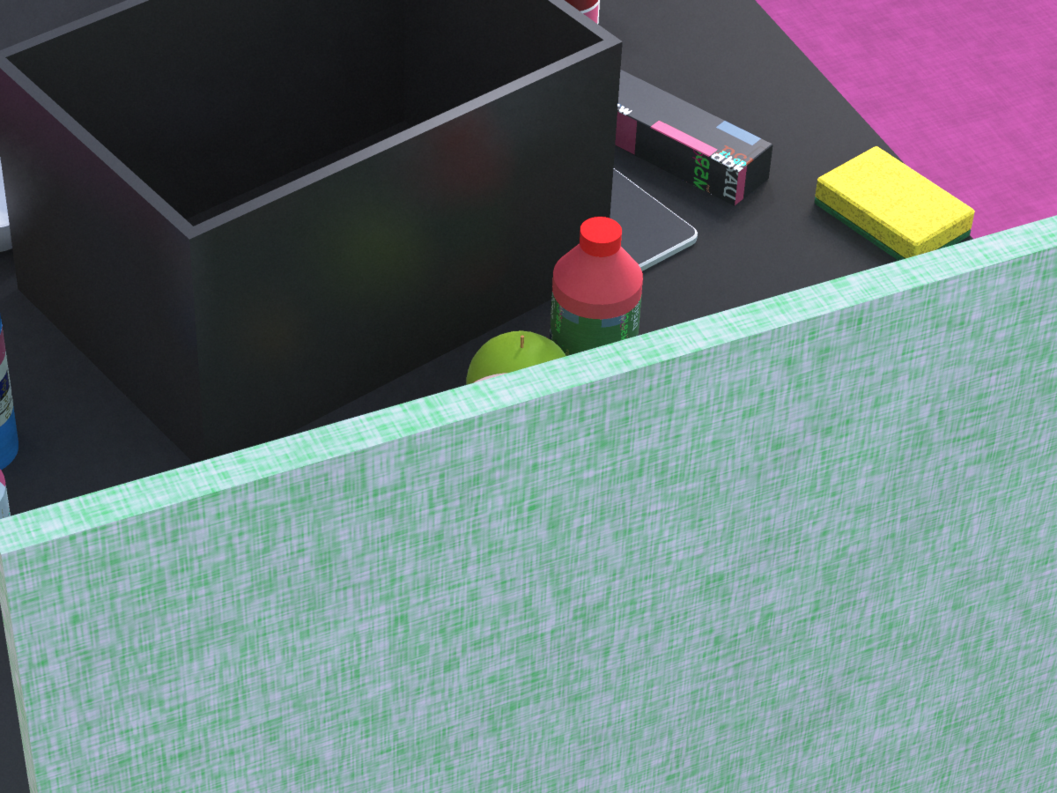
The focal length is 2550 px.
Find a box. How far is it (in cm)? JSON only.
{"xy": [690, 141], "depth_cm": 208.9}
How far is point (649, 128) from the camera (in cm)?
210.3
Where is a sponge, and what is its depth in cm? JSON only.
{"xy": [893, 205], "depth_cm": 205.3}
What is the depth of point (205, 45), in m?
1.954
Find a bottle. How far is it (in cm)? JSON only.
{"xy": [595, 291], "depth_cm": 184.1}
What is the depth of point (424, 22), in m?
2.062
